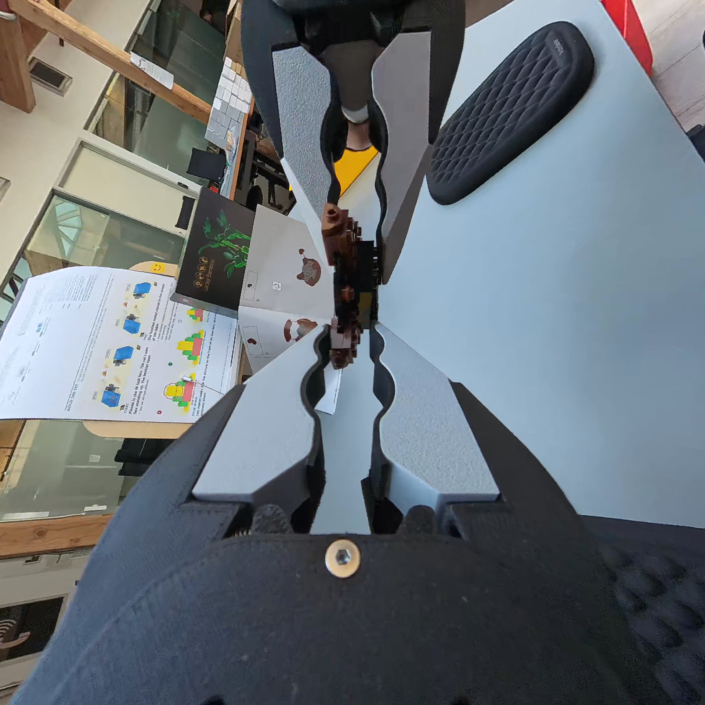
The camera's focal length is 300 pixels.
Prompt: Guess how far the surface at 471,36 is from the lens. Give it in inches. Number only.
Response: 16.6

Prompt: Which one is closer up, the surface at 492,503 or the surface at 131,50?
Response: surface at 492,503

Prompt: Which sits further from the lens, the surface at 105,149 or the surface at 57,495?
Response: surface at 105,149

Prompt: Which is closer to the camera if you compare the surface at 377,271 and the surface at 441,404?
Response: surface at 441,404

